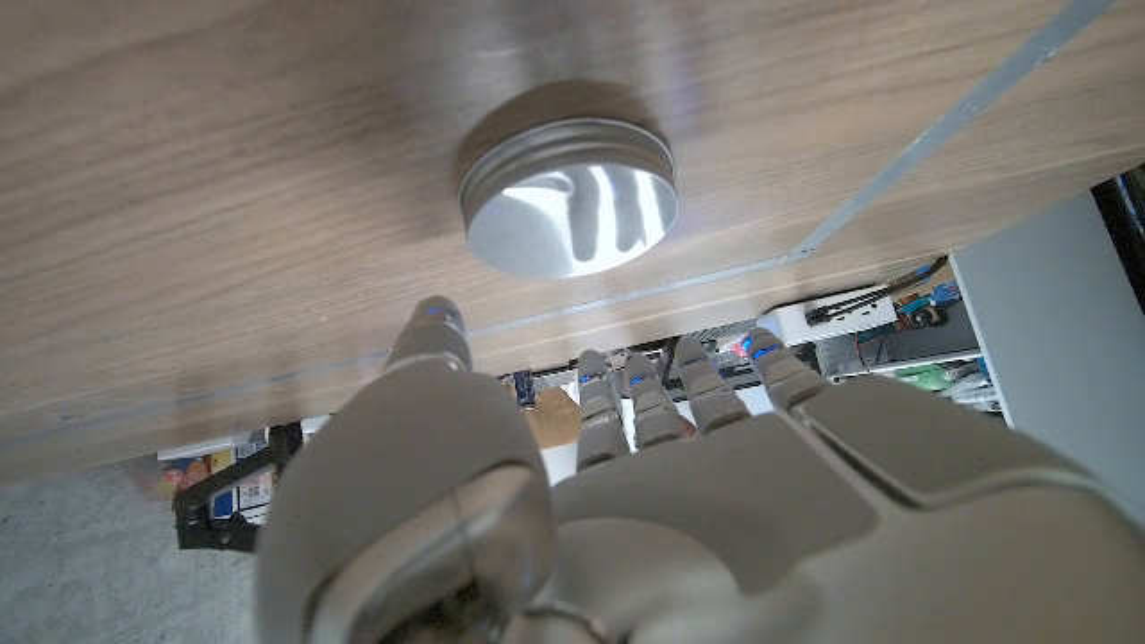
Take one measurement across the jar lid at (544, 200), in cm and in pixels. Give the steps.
Actual size ≈ 7.3 cm
Opposite edges: (462, 209), (672, 188)
Apparent size = √((672 - 462)² + (209 - 188)²) = 211 px
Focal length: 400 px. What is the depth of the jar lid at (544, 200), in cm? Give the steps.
Depth = focal length · actual size / apparent size = 400 · 7.3 / 211 = 13.8 cm
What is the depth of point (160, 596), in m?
0.917
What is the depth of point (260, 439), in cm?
70.7
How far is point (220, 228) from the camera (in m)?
0.136
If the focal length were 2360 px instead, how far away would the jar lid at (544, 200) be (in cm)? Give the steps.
Depth = focal length · actual size / apparent size = 2360 · 7.3 / 211 = 81.6 cm
